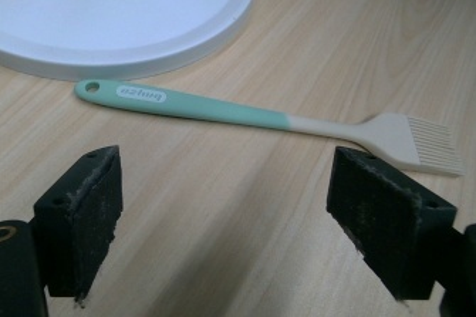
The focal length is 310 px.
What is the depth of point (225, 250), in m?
0.13
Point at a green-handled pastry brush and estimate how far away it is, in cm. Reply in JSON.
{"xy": [218, 110], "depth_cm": 15.6}
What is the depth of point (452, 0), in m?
0.24
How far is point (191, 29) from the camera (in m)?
0.17
